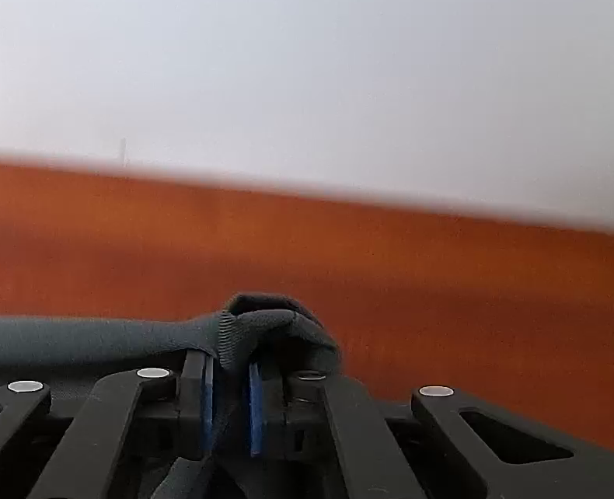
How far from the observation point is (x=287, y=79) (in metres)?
0.42

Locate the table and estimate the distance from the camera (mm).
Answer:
(160,226), 425 mm

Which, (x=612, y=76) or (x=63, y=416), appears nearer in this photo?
(x=63, y=416)

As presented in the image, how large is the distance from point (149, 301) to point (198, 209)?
0.334ft

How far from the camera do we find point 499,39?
1.233ft

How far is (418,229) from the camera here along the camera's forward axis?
437mm

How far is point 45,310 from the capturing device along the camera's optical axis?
0.35 metres

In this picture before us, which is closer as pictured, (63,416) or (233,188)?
(63,416)

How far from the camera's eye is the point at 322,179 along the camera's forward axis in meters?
0.47

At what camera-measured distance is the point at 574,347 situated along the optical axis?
1.152 feet

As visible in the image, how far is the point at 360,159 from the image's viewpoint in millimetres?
453

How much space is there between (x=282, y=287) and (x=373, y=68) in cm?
17.1

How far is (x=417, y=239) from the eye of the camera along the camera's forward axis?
0.43 m

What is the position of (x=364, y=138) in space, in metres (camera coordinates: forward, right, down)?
(0.442, 0.046, -0.085)

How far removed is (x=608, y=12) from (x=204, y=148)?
33.7 centimetres

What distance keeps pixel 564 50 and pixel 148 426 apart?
394 millimetres

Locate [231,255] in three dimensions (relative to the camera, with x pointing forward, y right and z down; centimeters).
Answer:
(40.6, -5.3, 0.4)

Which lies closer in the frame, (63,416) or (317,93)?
(63,416)
